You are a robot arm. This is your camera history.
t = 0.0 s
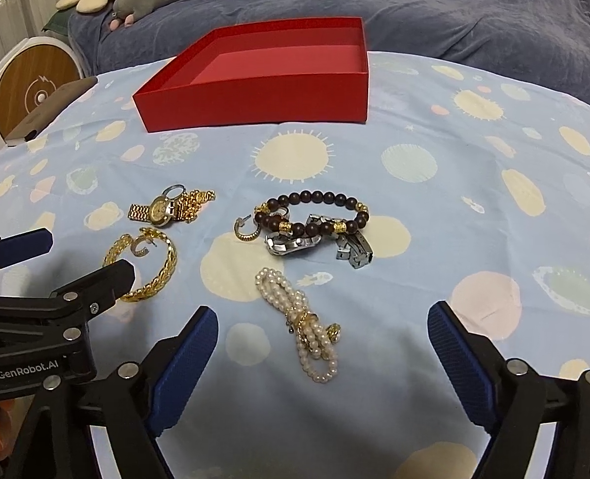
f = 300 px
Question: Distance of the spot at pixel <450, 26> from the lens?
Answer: 58.8 cm

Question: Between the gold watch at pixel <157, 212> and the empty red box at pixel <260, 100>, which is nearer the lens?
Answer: the gold watch

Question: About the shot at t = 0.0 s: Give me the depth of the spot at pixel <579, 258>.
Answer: 15.1 cm

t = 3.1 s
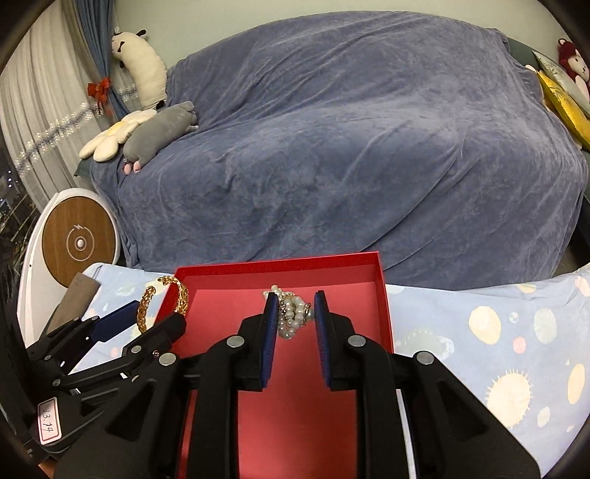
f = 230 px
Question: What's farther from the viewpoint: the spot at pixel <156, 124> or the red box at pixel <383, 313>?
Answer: the spot at pixel <156, 124>

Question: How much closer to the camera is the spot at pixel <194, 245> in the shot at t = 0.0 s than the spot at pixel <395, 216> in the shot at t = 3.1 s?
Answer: 38.0 cm

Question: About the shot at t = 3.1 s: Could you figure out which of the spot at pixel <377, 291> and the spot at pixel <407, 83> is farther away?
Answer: the spot at pixel <407, 83>

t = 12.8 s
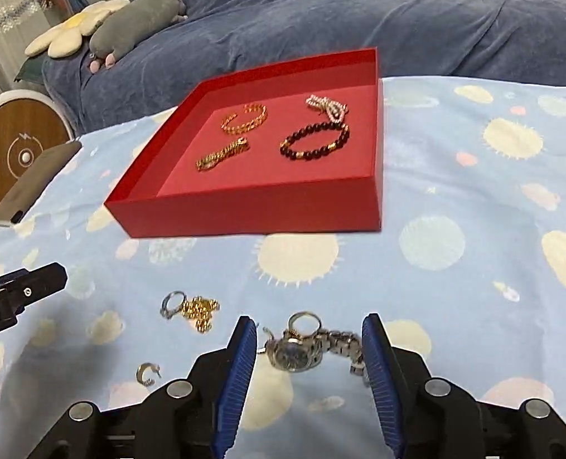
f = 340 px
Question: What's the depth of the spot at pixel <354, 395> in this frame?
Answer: 16.6 cm

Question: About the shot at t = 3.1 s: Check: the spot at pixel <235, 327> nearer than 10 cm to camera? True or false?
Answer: false

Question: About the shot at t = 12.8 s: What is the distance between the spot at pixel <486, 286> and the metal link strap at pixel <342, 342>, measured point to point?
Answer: 9.6 cm

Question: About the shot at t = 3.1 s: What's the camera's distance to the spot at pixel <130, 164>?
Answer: 85.4 cm

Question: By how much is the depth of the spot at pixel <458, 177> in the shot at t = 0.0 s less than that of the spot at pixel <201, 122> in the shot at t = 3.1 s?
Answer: 82.1 cm

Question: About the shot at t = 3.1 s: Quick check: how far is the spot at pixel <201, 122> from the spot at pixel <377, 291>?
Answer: 121.6 cm

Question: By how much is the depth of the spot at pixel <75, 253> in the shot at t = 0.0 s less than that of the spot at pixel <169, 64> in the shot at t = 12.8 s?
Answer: 71.5 cm

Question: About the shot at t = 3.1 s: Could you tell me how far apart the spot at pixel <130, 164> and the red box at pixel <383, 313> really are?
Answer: 119.6 cm

